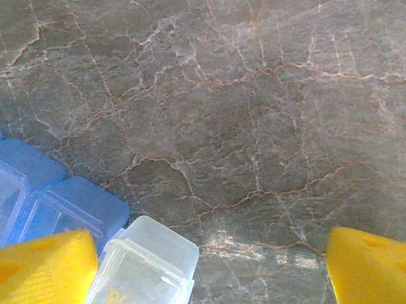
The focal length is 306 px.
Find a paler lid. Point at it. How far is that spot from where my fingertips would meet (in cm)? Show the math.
Where the fingertips would meet: at (209, 242), depth: about 9.3 cm
Paler lid: at (147, 270), depth: about 9.0 cm
Ahead = object depth - fingertip depth = 9.0 - 9.3 = -0.3 cm
Right of the fingertips: about -1.8 cm
Down from the fingertips: about 0.7 cm
Straight-line distance = sqrt(ahead^2 + right^2 + down^2) = sqrt((-0.3)^2 + (-1.8)^2 + 0.7^2) = 2.0 cm
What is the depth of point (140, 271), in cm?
9.0
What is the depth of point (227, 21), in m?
0.097
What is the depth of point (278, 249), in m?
0.106
